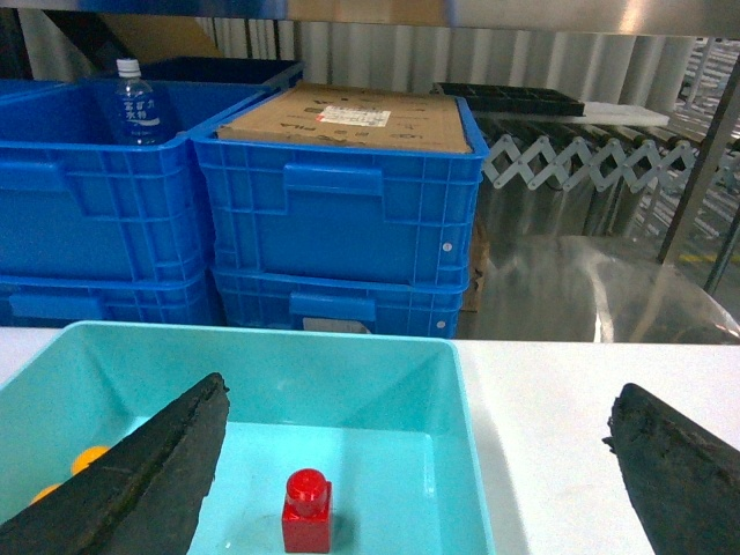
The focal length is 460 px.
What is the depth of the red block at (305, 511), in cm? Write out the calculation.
Real size ≈ 3.0 cm
Opposite edges: (283, 511), (330, 511)
Size in the image = 330 - 283 = 47 px
Distance from the camera = focal length * real size / size in the image = 460 * 3.0 / 47 = 29.4 cm
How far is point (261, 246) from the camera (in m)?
0.54
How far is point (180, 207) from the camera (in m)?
0.50
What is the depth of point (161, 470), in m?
0.07
